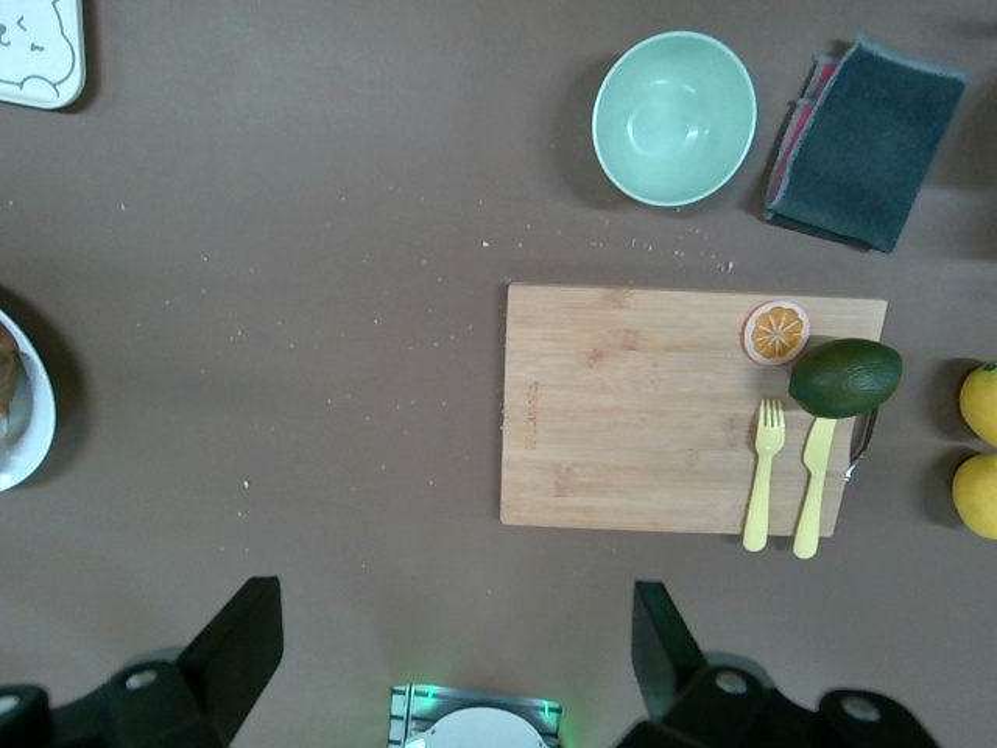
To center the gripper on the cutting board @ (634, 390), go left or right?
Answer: Right.
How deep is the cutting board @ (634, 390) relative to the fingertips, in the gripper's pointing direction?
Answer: 38.6 cm.
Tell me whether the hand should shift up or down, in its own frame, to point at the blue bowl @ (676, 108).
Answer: Up.
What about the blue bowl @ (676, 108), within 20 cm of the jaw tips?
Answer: No.
